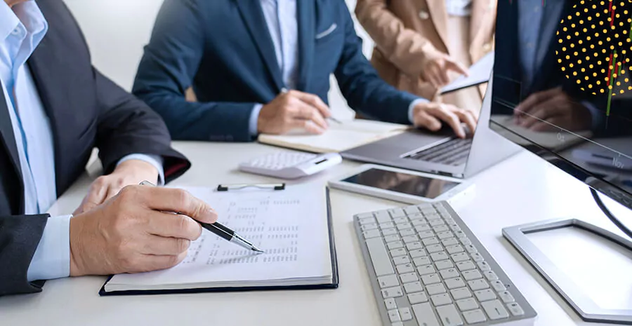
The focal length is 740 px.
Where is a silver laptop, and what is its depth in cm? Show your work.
Location: (439, 149)
Edges: (343, 156), (517, 146)
Apparent size = √((517 - 343)² + (156 - 146)²) = 174 px
Real size ≈ 25.3 cm
Distance = focal length × real size / apparent size = 740 × 25.3 / 174 = 107.6 cm
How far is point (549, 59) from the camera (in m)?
0.80
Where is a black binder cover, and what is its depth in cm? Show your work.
Location: (251, 288)
Edges: (99, 294), (337, 256)
Apparent size = √((337 - 99)² + (294 - 256)²) = 241 px
Real size ≈ 22.7 cm
Distance = focal length × real size / apparent size = 740 × 22.7 / 241 = 69.7 cm
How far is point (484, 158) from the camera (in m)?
1.01
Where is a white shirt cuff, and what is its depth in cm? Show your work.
Location: (52, 251)
Edges: (43, 279), (64, 216)
Apparent size = √((64 - 43)² + (279 - 216)²) = 66 px
Real size ≈ 6.4 cm
Distance = focal length × real size / apparent size = 740 × 6.4 / 66 = 71.8 cm
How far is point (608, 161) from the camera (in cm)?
70.9
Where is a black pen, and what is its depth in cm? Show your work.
Location: (222, 230)
Edges: (140, 182), (261, 252)
Apparent size = √((261 - 140)² + (252 - 182)²) = 140 px
Real size ≈ 13.8 cm
Distance = focal length × real size / apparent size = 740 × 13.8 / 140 = 72.9 cm
